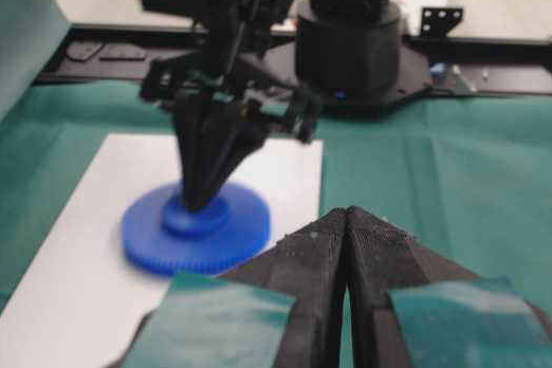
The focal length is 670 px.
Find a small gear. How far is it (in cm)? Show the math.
Location: (242, 234)
Endpoints: (120, 230), (269, 227)
Span in the image = √((269 - 120)² + (230 - 227)²) = 149 px
Actual span ≈ 11.6 cm
Depth = focal length × actual span / span in the image = 670 × 11.6 / 149 = 52.2 cm
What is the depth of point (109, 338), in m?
0.442
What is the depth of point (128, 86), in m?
0.743
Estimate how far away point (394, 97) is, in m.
0.739
